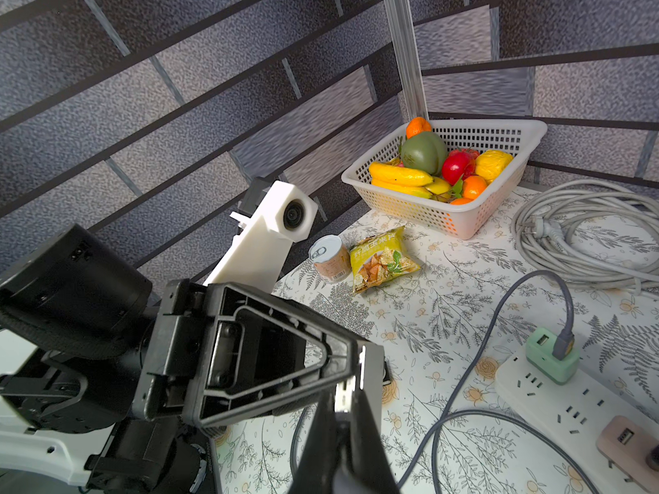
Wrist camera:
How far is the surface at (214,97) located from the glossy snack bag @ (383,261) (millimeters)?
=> around 420 millimeters
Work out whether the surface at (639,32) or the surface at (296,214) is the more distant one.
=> the surface at (639,32)
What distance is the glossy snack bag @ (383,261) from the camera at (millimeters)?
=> around 508 millimeters
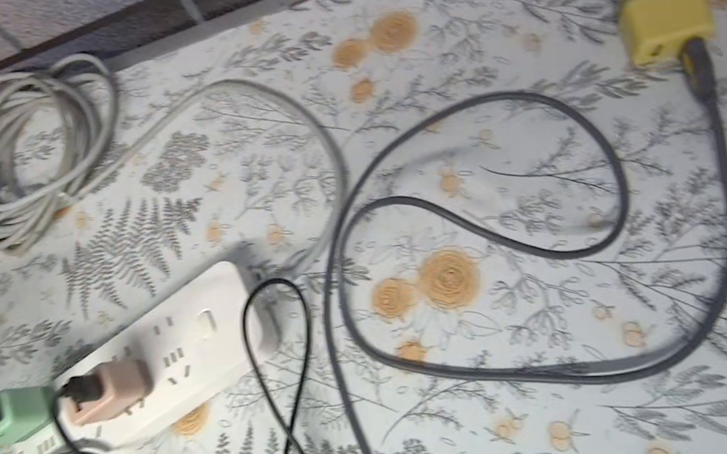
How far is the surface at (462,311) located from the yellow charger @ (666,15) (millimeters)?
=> around 216 millimeters
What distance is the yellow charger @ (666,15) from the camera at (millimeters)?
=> around 338 millimeters
